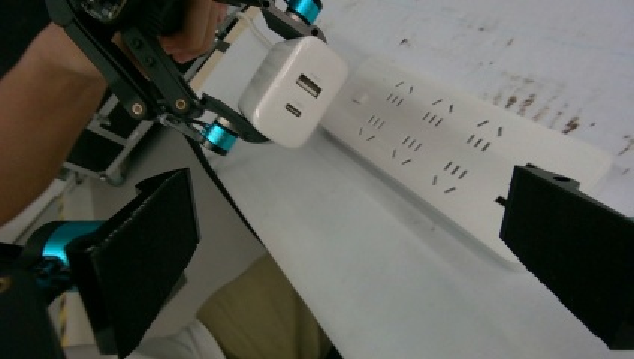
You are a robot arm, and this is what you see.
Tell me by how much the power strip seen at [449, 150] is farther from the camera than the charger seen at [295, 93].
Roughly 4.0 inches.
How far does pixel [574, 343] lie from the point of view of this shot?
Roughly 7.2 inches.
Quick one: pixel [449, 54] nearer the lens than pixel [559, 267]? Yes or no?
No.
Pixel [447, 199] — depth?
Roughly 8.9 inches.
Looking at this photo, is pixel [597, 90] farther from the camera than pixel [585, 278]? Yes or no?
Yes.
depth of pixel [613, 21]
Roughly 9.4 inches.
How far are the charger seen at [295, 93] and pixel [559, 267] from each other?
Roughly 4.2 inches.
